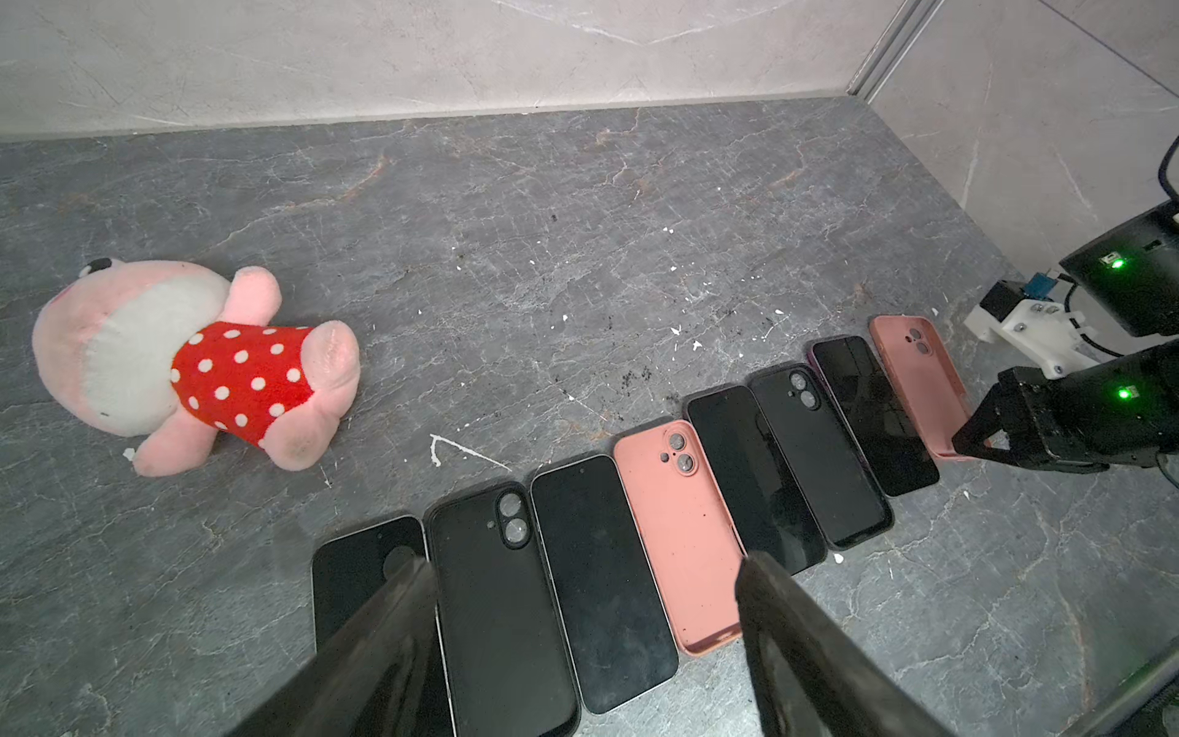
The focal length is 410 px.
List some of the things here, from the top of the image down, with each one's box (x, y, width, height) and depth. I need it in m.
1. pink plush toy: [33, 259, 326, 218]; 0.261 m
2. black smartphone: [809, 337, 131, 159]; 0.387 m
3. black smartphone: [749, 364, 144, 186]; 0.354 m
4. black smartphone: [685, 386, 141, 188]; 0.338 m
5. pink phone case: [613, 420, 131, 236]; 0.317 m
6. black smartphone: [531, 455, 148, 259]; 0.281 m
7. black smartphone: [426, 483, 154, 254]; 0.267 m
8. black smartphone: [312, 515, 141, 222]; 0.274 m

